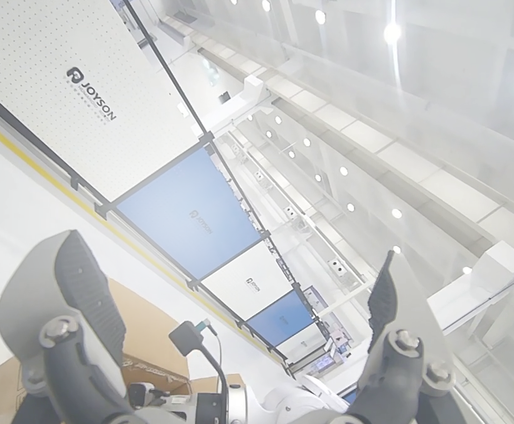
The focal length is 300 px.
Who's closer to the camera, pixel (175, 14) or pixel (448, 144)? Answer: Looks like pixel (448, 144).
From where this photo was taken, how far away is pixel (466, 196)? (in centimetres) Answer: Somewhere near 550 cm.
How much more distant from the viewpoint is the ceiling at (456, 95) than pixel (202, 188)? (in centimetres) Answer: Approximately 242 cm.
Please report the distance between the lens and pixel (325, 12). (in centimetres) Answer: About 626 cm.
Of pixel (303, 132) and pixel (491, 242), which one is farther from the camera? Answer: Pixel (303, 132) is the farther one.
